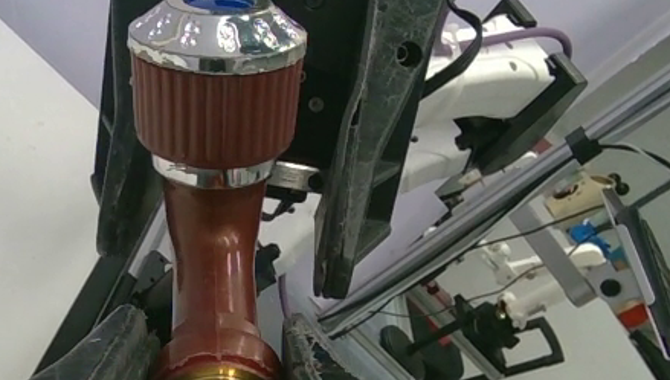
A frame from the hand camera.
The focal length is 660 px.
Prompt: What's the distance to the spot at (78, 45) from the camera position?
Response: About 80.9 centimeters

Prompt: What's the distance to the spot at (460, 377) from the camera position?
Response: About 185.6 centimeters

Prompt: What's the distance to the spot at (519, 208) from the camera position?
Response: About 87.9 centimeters

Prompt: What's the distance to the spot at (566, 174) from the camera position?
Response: About 84.0 centimeters

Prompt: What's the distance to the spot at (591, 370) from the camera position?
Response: About 270.1 centimeters

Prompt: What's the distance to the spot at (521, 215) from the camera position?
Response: About 88.7 centimeters

